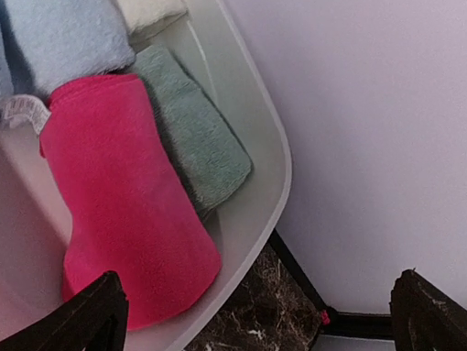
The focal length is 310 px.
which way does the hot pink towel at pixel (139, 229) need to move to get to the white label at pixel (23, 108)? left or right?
left
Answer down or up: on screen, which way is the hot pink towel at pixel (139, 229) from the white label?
down
